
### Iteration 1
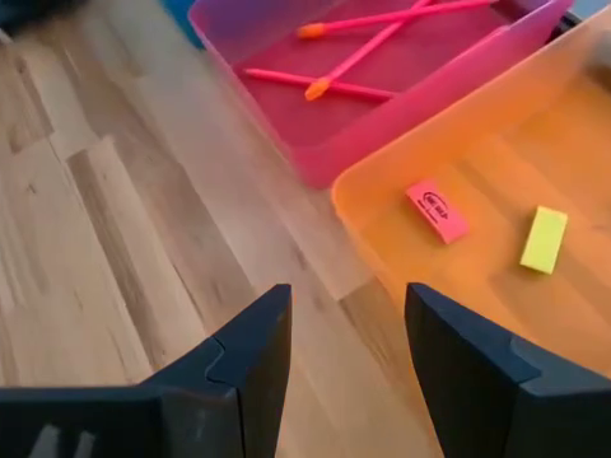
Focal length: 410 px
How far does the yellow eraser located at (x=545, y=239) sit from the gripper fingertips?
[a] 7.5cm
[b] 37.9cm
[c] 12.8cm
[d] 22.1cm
d

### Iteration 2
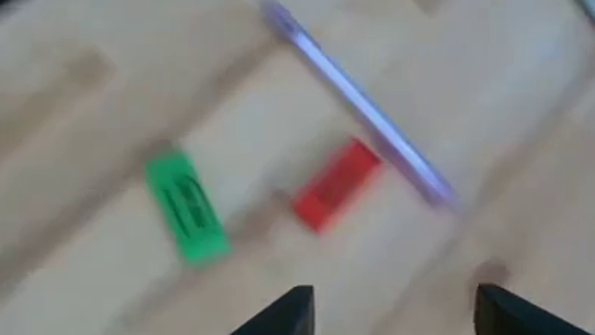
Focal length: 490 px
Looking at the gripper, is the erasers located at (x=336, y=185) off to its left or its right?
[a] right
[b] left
b

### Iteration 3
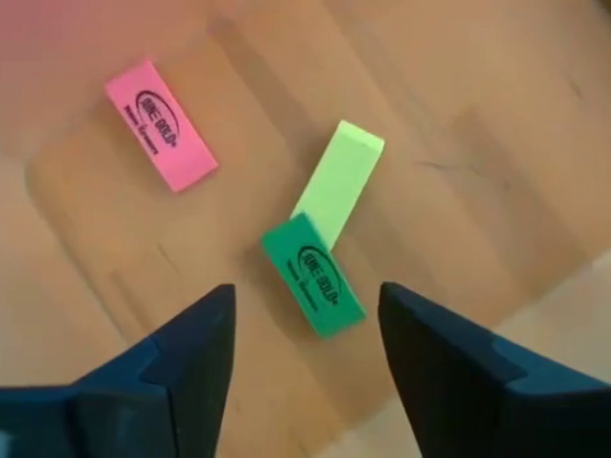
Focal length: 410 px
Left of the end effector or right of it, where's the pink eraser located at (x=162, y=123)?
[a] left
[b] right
a
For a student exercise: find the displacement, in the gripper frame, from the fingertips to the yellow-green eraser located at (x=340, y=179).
1.5cm right; 1.8cm up; 6.0cm forward.

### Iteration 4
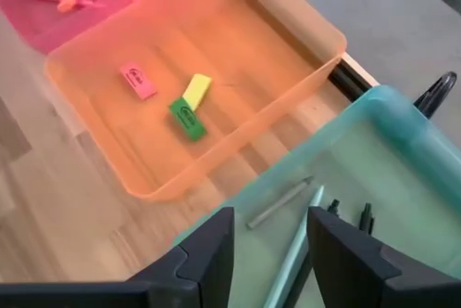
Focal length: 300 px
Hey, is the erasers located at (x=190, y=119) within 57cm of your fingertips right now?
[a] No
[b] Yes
b
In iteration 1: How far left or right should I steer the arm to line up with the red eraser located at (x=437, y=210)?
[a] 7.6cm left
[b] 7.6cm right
b
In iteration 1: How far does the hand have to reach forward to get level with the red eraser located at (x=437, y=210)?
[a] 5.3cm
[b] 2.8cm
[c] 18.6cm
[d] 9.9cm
c
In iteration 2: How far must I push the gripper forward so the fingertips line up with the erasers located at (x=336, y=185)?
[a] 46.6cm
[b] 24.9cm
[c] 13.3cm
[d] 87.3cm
c
